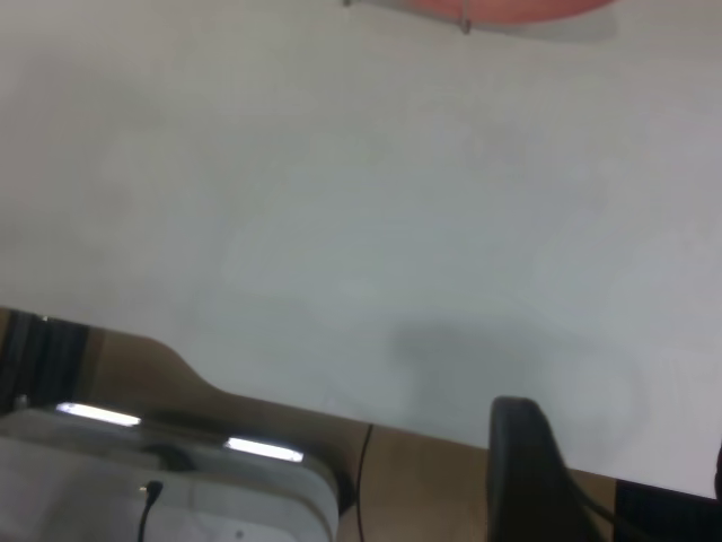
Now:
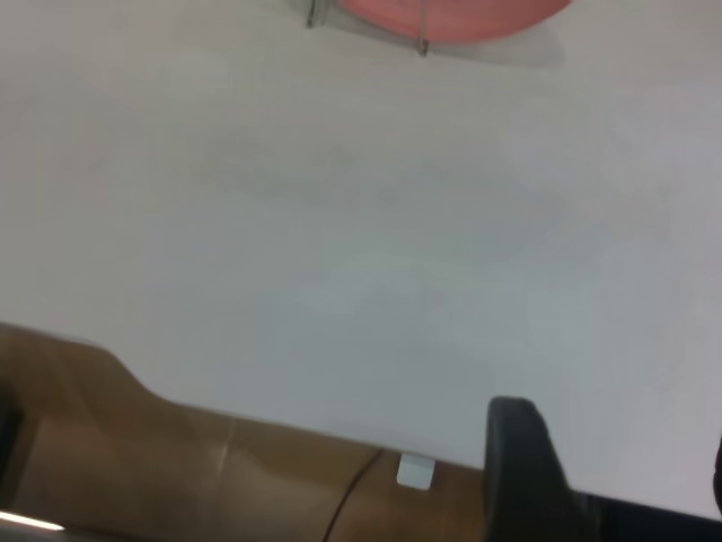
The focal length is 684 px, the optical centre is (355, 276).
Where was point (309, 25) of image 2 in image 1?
[347, 4]
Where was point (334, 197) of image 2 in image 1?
[372, 193]
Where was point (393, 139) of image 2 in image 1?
[432, 130]
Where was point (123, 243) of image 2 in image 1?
[174, 244]
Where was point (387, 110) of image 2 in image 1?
[427, 97]
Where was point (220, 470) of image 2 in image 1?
hidden
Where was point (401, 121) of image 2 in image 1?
[440, 110]
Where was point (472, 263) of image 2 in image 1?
[507, 260]
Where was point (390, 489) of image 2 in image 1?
hidden
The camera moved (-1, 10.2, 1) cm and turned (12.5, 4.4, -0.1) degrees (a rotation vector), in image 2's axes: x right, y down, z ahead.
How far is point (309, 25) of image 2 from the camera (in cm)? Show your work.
Match in image 1: (347, 4)
Lens distortion: small
Without the rotation = (347, 4) rotated by (-12.5, -4.4, 0.1) degrees = (296, 165)
Parallax in y = 165 − 25 = 140 px
Pixels from centre = 165 − 276 = -111 px
Depth = (focal length × move down − pixels from centre × move ahead) ÷ parallax = (684 × 10.2 − (-111) × 1) ÷ 140 = (6976.8 − (-111)) ÷ 140 = 7087.8 ÷ 140 = 50.6 cm
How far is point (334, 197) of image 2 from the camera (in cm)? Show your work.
Match in image 1: (372, 193)
Lens distortion: small
Without the rotation = (372, 193) rotated by (-12.5, -4.4, 0.1) degrees = (319, 343)
Parallax in y = 343 − 197 = 146 px
Pixels from centre = 343 − 276 = 67 px
Depth = (focal length × move down − pixels from centre × move ahead) ÷ parallax = (684 × 10.2 − 67 × 1) ÷ 146 = (6976.8 − 67) ÷ 146 = 6909.8 ÷ 146 = 47.3 cm
